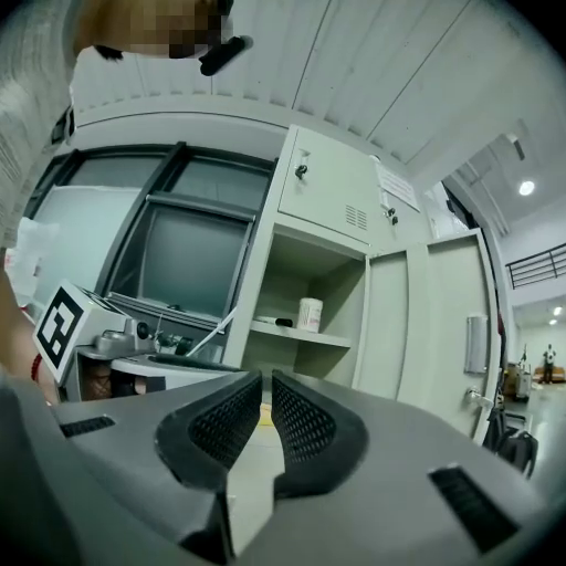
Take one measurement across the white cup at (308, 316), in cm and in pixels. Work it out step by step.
True size ≈ 7.3 cm
Opposite edges: (307, 330), (311, 299)
Size in pixels = √((311 − 307)² + (330 − 299)²) = 31 px
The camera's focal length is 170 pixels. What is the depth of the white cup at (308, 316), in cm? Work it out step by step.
Depth = focal length × true size ÷ size in pixels = 170 × 7.3 ÷ 31 = 40.0 cm
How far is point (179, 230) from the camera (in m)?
1.139
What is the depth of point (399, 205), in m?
0.458
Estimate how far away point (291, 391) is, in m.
0.086
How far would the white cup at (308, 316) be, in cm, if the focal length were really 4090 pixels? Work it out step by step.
Depth = focal length × true size ÷ size in pixels = 4090 × 7.3 ÷ 31 = 963.1 cm
